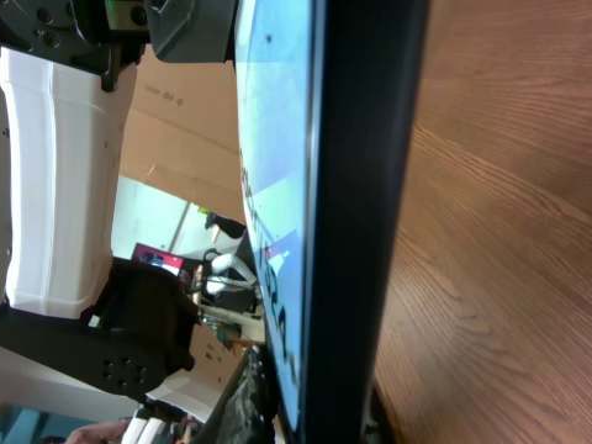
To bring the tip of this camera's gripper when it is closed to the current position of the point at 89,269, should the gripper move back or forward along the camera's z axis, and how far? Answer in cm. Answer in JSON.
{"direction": "forward", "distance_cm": 18.5}

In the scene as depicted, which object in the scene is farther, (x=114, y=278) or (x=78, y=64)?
(x=114, y=278)

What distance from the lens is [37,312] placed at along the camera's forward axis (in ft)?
0.940

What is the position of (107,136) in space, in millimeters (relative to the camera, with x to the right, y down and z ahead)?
(-113, -51, 238)

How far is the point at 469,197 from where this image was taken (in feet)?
1.896

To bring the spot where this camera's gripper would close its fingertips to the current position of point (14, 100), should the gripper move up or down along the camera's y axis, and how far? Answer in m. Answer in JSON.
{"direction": "up", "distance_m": 0.101}

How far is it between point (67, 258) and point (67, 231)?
0.072 feet

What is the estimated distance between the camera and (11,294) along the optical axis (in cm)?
28.0

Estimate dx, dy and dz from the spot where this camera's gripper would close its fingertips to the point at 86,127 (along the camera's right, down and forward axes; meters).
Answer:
(-0.119, -0.089, 0.133)

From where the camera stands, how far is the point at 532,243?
45.0 cm

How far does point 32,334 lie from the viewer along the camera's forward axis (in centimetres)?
28.7

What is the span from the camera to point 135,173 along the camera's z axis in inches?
36.10

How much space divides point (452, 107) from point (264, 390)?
2.403ft

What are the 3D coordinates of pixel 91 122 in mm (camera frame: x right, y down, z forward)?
(-117, -57, 227)

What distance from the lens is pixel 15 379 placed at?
169.91 inches

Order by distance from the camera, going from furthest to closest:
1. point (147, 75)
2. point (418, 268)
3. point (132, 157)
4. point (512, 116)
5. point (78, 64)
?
point (132, 157) → point (147, 75) → point (418, 268) → point (512, 116) → point (78, 64)

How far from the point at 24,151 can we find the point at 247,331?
3.544m

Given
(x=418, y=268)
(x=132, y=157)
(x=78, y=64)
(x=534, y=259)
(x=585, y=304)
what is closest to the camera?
(x=78, y=64)

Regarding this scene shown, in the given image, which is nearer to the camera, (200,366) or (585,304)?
(200,366)

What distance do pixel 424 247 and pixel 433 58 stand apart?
44.9 cm

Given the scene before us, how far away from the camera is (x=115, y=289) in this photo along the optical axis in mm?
319

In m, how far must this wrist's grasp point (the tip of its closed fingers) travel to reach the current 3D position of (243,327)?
3.673

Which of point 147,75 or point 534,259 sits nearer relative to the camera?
point 534,259

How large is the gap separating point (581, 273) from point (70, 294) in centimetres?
44.8

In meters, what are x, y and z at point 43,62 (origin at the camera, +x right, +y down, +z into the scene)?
(-0.131, -0.083, 0.205)

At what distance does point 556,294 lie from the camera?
0.401 meters

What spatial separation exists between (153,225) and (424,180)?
12.368 ft
